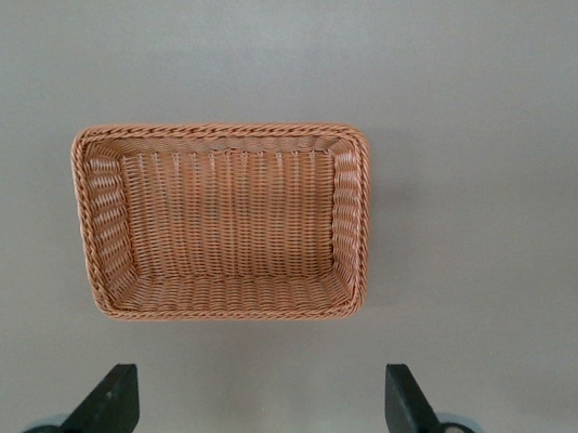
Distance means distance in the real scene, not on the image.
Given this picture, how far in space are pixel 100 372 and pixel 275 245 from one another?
0.331m

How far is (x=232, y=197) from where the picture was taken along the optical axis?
1.809ft

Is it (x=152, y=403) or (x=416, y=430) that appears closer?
(x=416, y=430)

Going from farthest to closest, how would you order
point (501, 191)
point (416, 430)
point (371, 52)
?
1. point (501, 191)
2. point (371, 52)
3. point (416, 430)

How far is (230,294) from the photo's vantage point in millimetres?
556

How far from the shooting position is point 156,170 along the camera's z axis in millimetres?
540

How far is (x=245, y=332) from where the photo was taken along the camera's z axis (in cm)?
60.7

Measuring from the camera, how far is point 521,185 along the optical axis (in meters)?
0.554

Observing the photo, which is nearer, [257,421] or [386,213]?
[386,213]

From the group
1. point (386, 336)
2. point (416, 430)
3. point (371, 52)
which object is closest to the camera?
point (416, 430)

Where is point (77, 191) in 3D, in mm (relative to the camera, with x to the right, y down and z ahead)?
(-246, -30, 485)

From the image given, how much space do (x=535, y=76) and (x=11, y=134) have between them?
0.664m

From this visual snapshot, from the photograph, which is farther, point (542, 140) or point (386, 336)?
point (386, 336)

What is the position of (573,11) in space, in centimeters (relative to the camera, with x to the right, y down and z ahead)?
(34.1, -24.7, 49.9)

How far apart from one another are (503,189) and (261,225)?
0.327 meters

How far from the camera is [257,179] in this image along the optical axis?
0.544 meters

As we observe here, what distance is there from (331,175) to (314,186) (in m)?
0.026

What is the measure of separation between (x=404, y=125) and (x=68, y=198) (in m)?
0.448

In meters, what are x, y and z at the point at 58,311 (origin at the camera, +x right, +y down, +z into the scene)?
(-0.328, 0.135, 0.595)

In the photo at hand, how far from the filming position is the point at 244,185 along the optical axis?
54.7 centimetres

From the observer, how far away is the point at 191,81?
0.515 metres

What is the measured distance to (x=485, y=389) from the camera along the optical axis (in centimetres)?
63.7

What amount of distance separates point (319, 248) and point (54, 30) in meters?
0.425
